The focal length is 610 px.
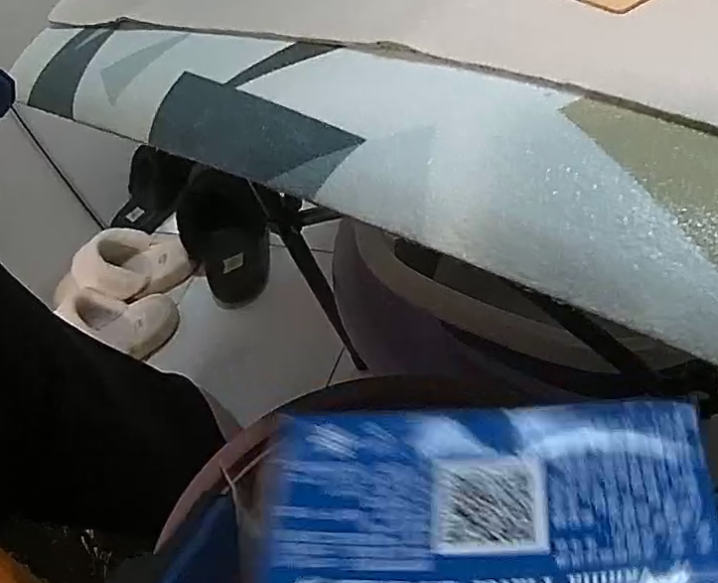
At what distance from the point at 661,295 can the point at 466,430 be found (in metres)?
0.062

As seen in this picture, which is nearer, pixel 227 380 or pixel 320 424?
pixel 320 424

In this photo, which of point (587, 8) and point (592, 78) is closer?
point (592, 78)

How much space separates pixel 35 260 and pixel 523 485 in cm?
101.8

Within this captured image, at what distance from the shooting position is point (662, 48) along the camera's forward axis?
6.71 inches

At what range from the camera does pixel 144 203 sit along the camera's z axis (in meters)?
1.041

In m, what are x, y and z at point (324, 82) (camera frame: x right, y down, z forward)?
(-0.014, -0.075, 0.213)

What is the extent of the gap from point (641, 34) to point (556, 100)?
0.156 ft

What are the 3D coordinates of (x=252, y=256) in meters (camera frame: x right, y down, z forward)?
(-0.153, -0.050, 0.871)

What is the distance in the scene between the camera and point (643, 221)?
137 millimetres

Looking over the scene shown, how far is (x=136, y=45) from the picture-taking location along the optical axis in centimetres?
30.4

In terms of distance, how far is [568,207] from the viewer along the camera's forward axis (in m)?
0.148

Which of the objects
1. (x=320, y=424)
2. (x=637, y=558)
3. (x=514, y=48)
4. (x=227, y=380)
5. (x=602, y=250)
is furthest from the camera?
(x=227, y=380)

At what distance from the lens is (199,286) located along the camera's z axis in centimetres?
91.0

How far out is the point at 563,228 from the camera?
14.6 cm

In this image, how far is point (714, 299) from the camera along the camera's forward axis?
0.122 meters

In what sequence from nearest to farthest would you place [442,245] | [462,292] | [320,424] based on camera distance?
[320,424] → [442,245] → [462,292]

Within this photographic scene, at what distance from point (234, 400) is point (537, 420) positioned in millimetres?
696

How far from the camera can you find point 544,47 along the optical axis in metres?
0.186

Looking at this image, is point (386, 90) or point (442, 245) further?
point (386, 90)

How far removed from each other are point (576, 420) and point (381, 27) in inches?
6.98

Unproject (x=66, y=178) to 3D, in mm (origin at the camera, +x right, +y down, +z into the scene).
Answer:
(-508, -196, 953)

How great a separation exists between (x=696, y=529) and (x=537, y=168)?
0.104 meters
